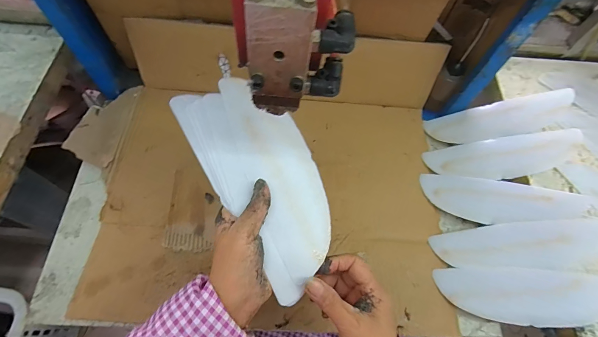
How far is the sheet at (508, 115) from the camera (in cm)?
54.0
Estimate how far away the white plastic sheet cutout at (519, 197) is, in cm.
48.3
